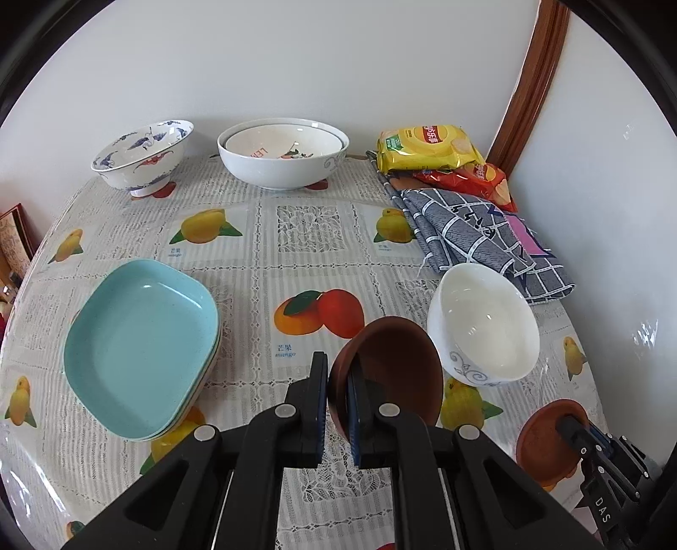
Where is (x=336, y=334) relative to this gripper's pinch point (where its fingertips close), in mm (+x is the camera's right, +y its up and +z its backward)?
(2, -1, -102)

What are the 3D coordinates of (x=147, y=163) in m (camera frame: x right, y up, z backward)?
(-0.247, 0.173, -0.246)

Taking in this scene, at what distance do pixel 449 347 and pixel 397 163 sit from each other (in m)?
0.325

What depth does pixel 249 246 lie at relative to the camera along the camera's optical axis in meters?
0.278

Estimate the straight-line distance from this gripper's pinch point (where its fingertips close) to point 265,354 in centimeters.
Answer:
10.0

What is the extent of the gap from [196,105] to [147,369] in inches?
17.33

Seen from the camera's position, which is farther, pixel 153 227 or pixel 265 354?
pixel 153 227

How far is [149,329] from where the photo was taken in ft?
0.618

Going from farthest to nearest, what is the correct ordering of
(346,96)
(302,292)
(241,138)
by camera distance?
(346,96)
(241,138)
(302,292)

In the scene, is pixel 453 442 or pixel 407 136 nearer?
pixel 453 442

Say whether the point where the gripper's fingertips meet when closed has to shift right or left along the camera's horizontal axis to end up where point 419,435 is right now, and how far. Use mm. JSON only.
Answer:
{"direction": "right", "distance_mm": 25}

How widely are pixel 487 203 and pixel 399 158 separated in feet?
0.524

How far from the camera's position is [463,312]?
252 mm

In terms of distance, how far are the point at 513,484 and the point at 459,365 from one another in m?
0.148

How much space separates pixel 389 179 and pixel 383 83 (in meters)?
0.209

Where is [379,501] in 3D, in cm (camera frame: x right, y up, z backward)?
(3.4, -15.7, -15.1)

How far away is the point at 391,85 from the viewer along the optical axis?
372 mm

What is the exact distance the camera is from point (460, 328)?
25.7cm

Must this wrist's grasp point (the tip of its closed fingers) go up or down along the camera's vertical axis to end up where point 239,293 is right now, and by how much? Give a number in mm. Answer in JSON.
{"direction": "up", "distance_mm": 36}

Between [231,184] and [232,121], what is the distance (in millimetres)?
158

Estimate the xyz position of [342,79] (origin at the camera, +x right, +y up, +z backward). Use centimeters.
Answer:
(1.5, 39.2, -35.3)

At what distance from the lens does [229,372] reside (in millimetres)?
195

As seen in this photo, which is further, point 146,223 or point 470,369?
point 146,223

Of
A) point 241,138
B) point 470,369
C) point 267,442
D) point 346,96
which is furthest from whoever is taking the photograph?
point 346,96

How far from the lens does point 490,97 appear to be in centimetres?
38.7

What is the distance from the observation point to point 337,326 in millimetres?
238

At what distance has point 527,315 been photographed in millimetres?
212
